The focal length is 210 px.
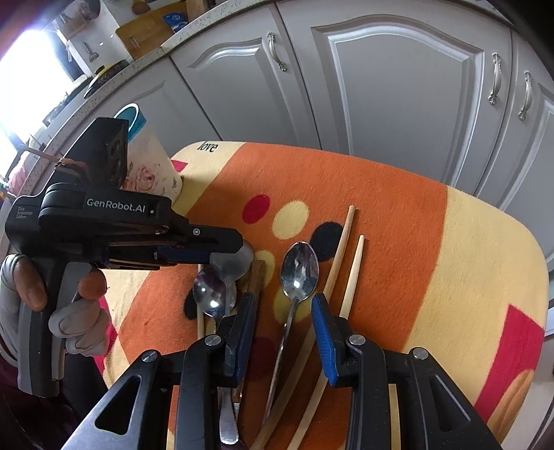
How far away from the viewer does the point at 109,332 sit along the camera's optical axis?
197 mm

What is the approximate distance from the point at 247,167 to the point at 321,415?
0.853ft

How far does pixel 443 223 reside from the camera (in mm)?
139

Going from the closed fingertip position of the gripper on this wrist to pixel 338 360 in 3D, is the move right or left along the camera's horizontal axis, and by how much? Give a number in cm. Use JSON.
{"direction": "right", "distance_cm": 2.1}

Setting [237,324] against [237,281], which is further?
[237,281]

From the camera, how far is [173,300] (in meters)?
0.189

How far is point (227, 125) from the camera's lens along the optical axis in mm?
681

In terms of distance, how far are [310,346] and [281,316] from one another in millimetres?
31

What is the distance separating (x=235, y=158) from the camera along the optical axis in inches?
10.47

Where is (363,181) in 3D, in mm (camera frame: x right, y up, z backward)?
(80, 60, -184)

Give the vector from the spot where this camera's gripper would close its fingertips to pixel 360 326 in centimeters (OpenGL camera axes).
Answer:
(5.4, -1.8, -0.1)

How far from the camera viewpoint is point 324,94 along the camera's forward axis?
1.282 feet

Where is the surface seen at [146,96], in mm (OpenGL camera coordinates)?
(-423, 478, -459)

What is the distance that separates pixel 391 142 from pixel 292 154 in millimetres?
327

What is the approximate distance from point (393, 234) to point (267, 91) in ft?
1.707

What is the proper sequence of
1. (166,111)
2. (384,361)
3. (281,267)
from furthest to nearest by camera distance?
(166,111) → (281,267) → (384,361)

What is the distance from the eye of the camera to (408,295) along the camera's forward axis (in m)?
0.127

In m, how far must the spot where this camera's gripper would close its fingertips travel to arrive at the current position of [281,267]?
0.035

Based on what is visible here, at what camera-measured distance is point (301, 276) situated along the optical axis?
14.5 centimetres

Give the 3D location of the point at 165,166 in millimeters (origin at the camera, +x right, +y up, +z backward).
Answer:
(-148, 104, -238)

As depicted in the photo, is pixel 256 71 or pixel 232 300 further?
pixel 256 71

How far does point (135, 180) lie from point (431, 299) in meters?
0.311

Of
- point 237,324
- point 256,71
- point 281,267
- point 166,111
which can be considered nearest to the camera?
point 237,324

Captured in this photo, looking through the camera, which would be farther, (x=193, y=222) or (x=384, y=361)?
(x=193, y=222)

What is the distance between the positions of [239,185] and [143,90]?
60.6 centimetres

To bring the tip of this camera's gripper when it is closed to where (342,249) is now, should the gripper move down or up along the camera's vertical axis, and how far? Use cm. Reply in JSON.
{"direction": "up", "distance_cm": 3.4}

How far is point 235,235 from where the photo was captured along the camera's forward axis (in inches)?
6.30
